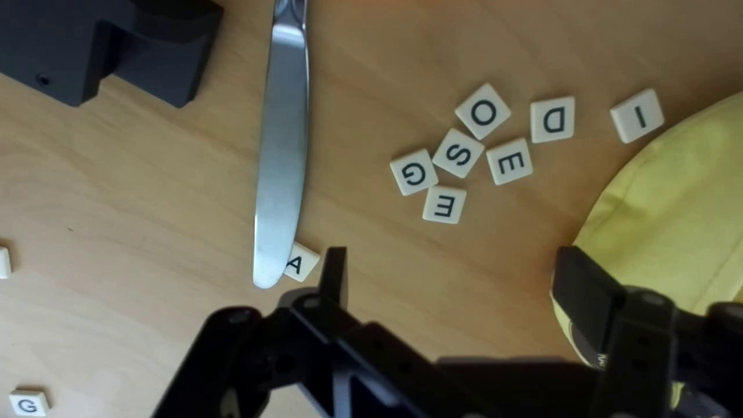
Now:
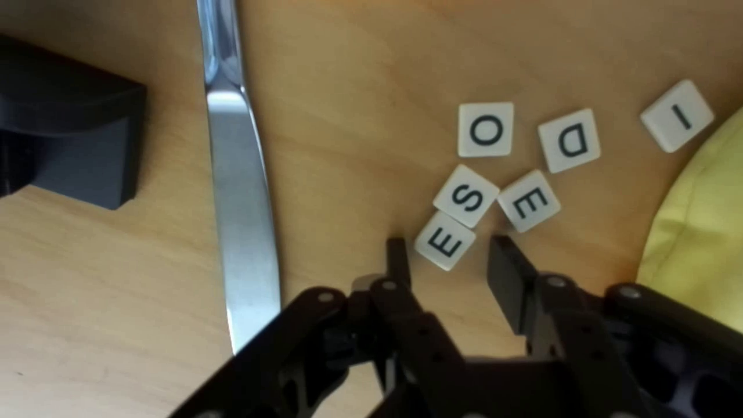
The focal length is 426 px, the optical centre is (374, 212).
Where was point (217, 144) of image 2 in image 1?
[272, 69]
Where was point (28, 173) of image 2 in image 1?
[112, 64]
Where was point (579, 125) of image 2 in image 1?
[562, 109]
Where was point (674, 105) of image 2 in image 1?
[637, 107]
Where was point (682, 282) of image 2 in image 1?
[608, 242]
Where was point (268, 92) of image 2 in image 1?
[322, 33]
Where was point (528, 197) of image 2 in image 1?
[510, 158]
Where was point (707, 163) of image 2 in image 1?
[650, 156]
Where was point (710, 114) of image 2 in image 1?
[661, 119]
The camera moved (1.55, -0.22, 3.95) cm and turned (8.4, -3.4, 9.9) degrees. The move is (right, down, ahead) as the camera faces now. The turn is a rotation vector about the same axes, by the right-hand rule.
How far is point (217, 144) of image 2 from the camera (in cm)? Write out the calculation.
In image 1: (272, 69)
Lens distortion: small
Corrected for the turn = (272, 69) rotated by (-8.4, 3.4, -9.9) degrees = (285, 153)
Shift in x = 285 - 217 = 68 px
Pixels from centre = 285 - 374 = -89 px
Depth = (focal length · move right - pixels from centre · move ahead) / shift = (426 · 1.55 - (-89) · 3.95) / 68 = (660.3 - (-351.55)) / 68 = 1011.85 / 68 = 14.9 cm
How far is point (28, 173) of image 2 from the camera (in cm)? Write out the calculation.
In image 1: (112, 64)
Lens distortion: small
Corrected for the turn = (112, 64) rotated by (-8.4, 3.4, -9.9) degrees = (138, 176)
Shift in x = 138 - 28 = 110 px
Pixels from centre = 138 - 374 = -236 px
Depth = (focal length · move right - pixels from centre · move ahead) / shift = (426 · 1.55 - (-236) · 3.95) / 110 = (660.3 - (-932.2)) / 110 = 1592.5 / 110 = 14.5 cm
